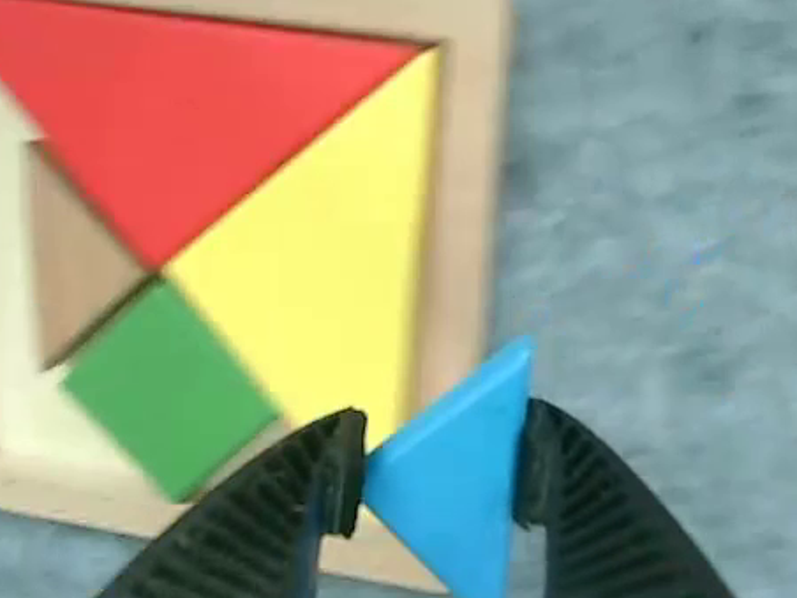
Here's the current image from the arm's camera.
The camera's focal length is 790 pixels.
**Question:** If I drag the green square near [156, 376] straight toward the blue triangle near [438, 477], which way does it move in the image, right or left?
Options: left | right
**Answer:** right

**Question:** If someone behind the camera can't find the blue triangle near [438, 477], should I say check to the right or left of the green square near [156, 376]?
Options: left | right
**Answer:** right

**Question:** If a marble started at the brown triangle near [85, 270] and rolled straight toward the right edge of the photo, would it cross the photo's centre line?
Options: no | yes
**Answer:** yes

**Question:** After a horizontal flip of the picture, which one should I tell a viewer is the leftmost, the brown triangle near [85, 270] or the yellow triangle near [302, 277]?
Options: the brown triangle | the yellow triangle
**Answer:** the yellow triangle

